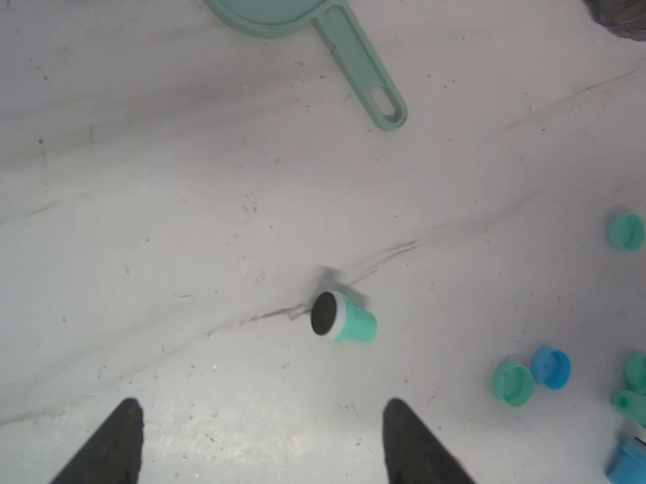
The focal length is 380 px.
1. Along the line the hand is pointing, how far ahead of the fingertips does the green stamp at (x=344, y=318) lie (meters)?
That'd be 0.097 meters.
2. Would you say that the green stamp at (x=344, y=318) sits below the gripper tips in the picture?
No.
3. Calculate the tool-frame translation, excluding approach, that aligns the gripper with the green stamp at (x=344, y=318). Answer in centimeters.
It's 4.1 centimeters to the right and 5.7 centimeters down in the gripper's frame.
